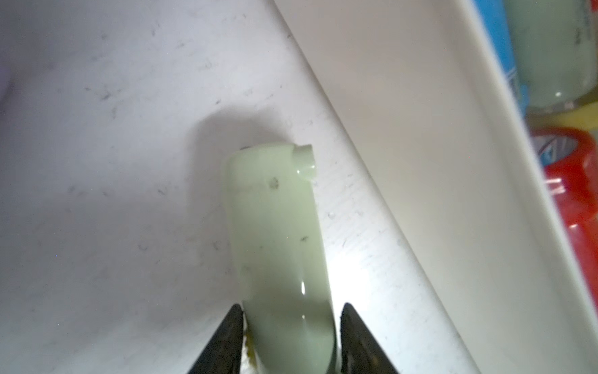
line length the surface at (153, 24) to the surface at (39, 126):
0.059 metres
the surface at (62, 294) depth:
0.090 metres
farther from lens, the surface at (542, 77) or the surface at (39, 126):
the surface at (542, 77)
